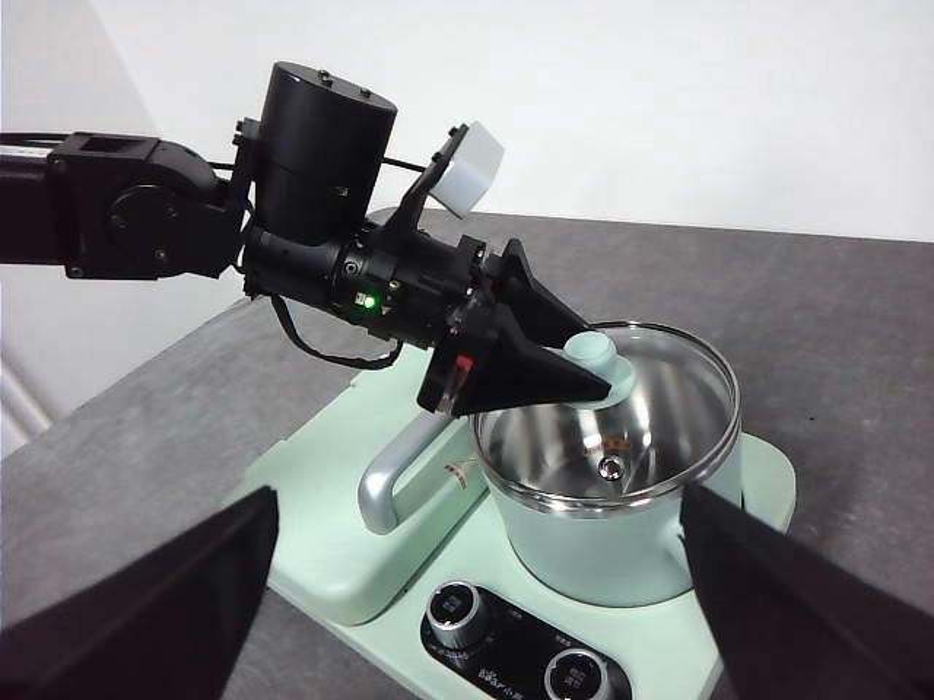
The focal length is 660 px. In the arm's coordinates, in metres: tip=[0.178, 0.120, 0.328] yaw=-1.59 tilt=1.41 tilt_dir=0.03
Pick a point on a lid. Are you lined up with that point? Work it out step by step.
Lid: at (606, 423)
Going straight down, the gripper lands: below the picture
Error right in the picture ≈ 0.030 m
Error up in the picture ≈ 0.241 m
Picture right, in the arm's axes = (cos(yaw), sin(yaw)) = (cos(-1.59), sin(-1.59)) = (-0.019, -1.000)
Picture up, in the arm's axes = (-sin(yaw), cos(yaw)) = (1.000, -0.019)
Move = error right · picture right + error up · picture up = 0.030 · (-0.019, -1.000) + 0.241 · (1.000, -0.019) = (0.240, -0.035) m
New position = tip + move = (0.178, 0.120) + (0.240, -0.035) = (0.418, 0.085) m
Distance to move = √(0.240² + (-0.035)²) = 0.243 m
Lined up (within 0.02 m)? 0.243 ≥ 0.02, so no
